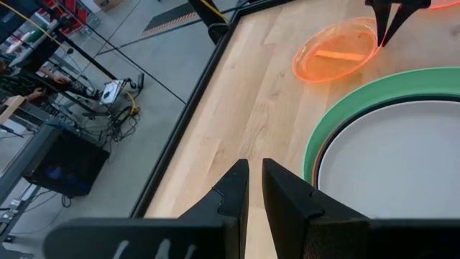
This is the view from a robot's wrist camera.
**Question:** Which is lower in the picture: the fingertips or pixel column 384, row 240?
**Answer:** pixel column 384, row 240

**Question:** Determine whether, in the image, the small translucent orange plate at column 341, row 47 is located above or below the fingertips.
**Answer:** above

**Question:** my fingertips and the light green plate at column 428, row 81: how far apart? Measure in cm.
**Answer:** 29.5

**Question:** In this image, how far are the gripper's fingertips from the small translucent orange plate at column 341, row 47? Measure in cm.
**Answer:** 42.5

